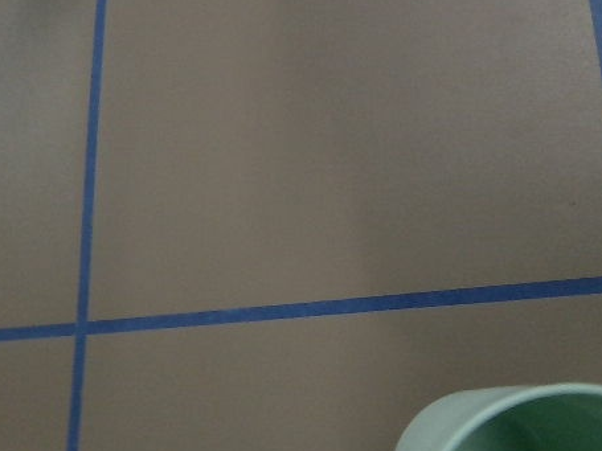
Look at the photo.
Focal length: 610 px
### If I'm looking through this camera, how far away is the spot at pixel 212,46, in cm? Digits only.
47.5

### How far away does the spot at pixel 290,442 sit from the point where this was shot, in cm? Digits only.
39.8

### Quick sanity check: the spot at pixel 197,441 more than 100 cm out from the camera? Return a boolean.
False

### Report the point-to-point distance between the spot at pixel 252,322 and the spot at pixel 212,46. Measure in cm. Digits only.
21.4

### What is the direct line distance between the spot at pixel 283,164 and the spot at pixel 394,337, in cm? Digits only.
14.4

